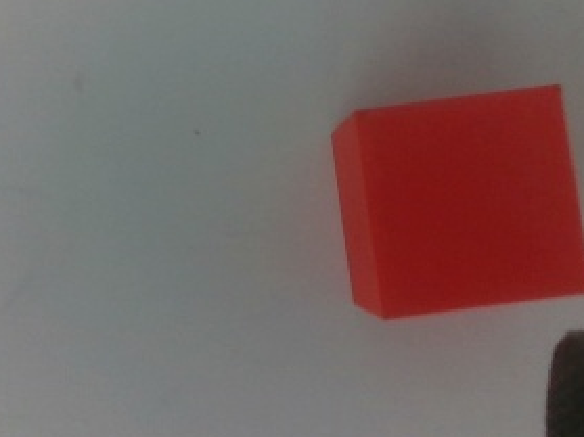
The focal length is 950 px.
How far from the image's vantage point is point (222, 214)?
0.274 m

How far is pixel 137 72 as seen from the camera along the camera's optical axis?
27.4 centimetres

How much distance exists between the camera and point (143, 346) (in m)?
0.270

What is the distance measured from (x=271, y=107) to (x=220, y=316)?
63mm

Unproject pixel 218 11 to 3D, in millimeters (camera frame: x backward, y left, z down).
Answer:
(-277, 22, -61)

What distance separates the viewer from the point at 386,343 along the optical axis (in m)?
0.275

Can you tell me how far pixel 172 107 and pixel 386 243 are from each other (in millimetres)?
86

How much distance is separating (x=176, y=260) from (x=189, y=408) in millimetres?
42

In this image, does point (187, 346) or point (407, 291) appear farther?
point (187, 346)

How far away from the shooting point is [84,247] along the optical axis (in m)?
0.270

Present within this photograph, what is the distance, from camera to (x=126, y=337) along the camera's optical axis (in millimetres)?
270

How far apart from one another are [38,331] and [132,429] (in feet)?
0.127

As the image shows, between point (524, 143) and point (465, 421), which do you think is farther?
point (465, 421)

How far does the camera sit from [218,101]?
0.904ft

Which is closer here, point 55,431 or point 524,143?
point 524,143

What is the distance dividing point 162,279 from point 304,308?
0.042 meters

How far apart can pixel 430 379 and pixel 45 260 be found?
0.379ft

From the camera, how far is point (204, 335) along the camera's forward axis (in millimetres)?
272

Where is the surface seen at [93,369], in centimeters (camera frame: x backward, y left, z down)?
(-26.9, 5.6, 4.3)

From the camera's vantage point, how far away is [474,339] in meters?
0.277

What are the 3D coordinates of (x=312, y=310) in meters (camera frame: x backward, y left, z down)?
(-0.274, -0.006, 0.027)
